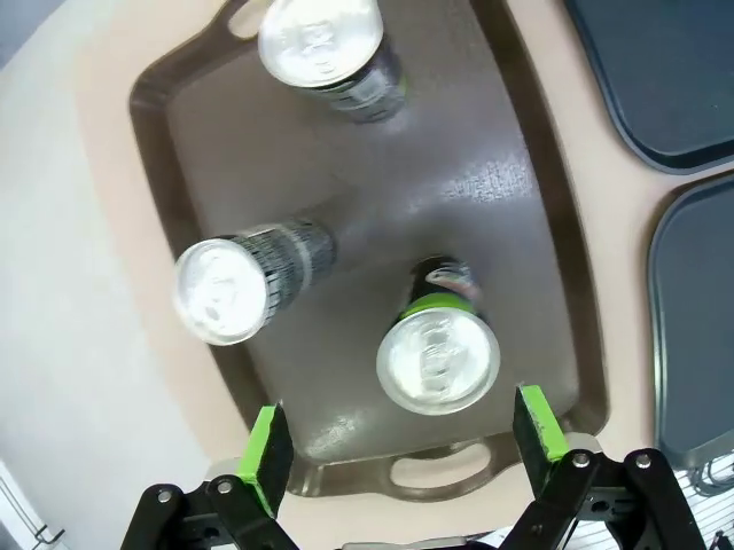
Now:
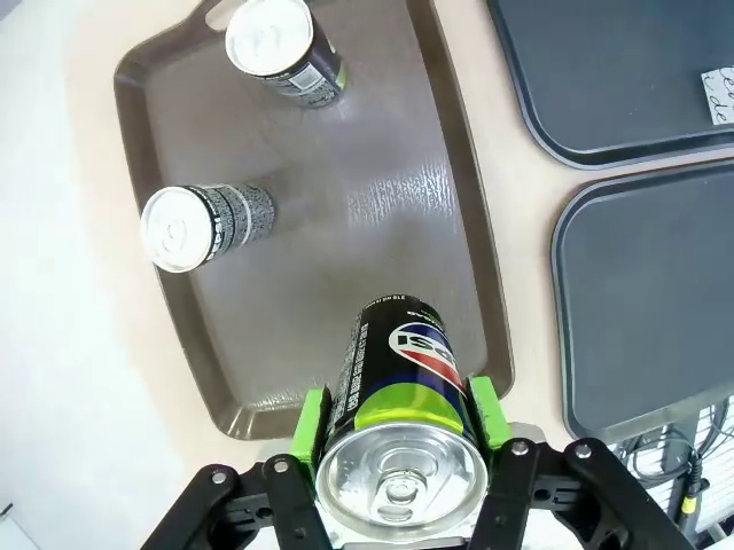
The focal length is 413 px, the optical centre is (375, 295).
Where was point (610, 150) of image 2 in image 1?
[701, 149]
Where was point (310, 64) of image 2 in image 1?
[375, 70]
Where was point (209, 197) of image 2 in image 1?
[259, 248]
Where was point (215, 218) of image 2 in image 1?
[268, 275]
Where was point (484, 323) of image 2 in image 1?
[578, 354]
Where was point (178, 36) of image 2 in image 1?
[197, 49]
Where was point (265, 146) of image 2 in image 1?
[315, 169]
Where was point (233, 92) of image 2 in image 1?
[270, 108]
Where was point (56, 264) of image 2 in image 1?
[89, 313]
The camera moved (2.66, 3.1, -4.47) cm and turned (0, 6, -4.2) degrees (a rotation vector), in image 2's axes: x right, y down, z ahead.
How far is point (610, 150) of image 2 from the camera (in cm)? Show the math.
Match in image 1: (701, 149)
Lens distortion: too large to triangulate
Depth ≈ 29.8 cm
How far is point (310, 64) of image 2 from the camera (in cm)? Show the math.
Match in image 1: (375, 70)
Lens distortion: too large to triangulate
Depth ≈ 20.8 cm
